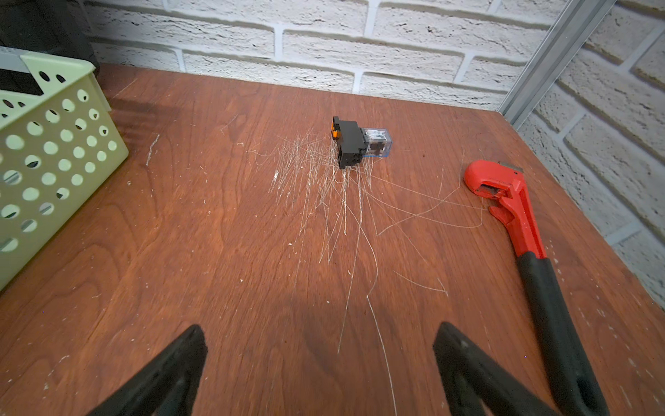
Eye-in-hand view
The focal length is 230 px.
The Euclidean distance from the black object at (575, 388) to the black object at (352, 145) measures 0.248m.
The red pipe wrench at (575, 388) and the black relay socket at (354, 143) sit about 0.250m from each other.
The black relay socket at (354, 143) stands 0.018m high.
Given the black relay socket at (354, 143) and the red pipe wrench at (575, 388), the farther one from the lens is the black relay socket.
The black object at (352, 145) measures 0.034m across.
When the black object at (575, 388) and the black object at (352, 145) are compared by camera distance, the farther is the black object at (352, 145).
